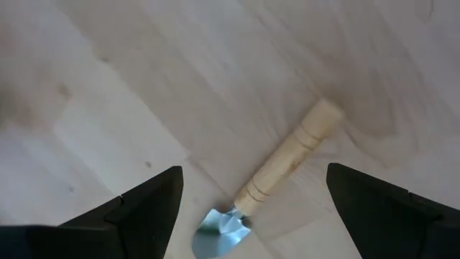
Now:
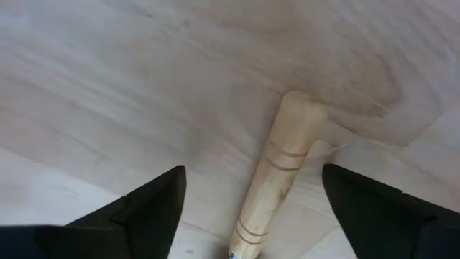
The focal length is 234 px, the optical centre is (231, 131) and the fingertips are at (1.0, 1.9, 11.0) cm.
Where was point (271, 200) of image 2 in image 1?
[284, 167]
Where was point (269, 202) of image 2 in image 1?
[282, 168]
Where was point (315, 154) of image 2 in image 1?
[325, 151]
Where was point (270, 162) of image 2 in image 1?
[295, 138]
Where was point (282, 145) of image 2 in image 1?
[309, 128]
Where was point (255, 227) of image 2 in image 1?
[263, 185]
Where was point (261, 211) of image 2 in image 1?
[273, 174]
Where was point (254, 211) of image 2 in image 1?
[269, 173]
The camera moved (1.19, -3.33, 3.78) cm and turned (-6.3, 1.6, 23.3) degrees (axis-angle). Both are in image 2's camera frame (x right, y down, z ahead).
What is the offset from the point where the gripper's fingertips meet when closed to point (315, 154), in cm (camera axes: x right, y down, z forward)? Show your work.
Same point in image 1: (325, 151)
Lens distortion: small
Without the rotation = (325, 151) rotated by (6.3, -1.6, -23.3) degrees = (313, 89)
Shift in y = 89 − 154 = -65 px
Pixels from centre = 89 − 131 = -42 px
Depth = (focal length × move down − pixels from centre × move ahead) / shift = (234 × (-3.33) − (-42) × 3.78) / (-65) = (-779.22 − (-158.76)) / (-65) = -620.46 / (-65) = 9.5 cm
Right of the camera = (x − centre x) × depth / focal length = (315 − 231) × 9.5 / 234 = 3.4 cm
Down from the camera = (y − centre y) × depth / focal length = (154 − 131) × 9.5 / 234 = 0.9 cm
From the fingertips = (right, down, depth) − fingertips = (3.4, 0.9, 9.5) − (1.0, 1.9, 11.0) = (2.4, -1.0, -1.5) cm
Between the fingers? maybe
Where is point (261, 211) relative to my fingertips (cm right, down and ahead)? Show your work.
Same point in image 1: (273, 174)
Lens distortion: small
Without the rotation = (273, 174) rotated by (6.3, -1.6, -23.3) degrees = (274, 130)
Shift in y = 130 − 211 = -81 px
Pixels from centre = 130 − 131 = -1 px
Depth = (focal length × move down − pixels from centre × move ahead) / shift = (234 × (-3.33) − (-1) × 3.78) / (-81) = (-779.22 − (-3.78)) / (-81) = -775.44 / (-81) = 9.6 cm
Right of the camera = (x − centre x) × depth / focal length = (261 − 231) × 9.6 / 234 = 1.2 cm
Down from the camera = (y − centre y) × depth / focal length = (211 − 131) × 9.6 / 234 = 3.3 cm
From the fingertips = (right, down, depth) − fingertips = (1.2, 3.3, 9.6) − (1.0, 1.9, 11.0) = (0.2, 1.4, -1.4) cm
Between the fingers? yes
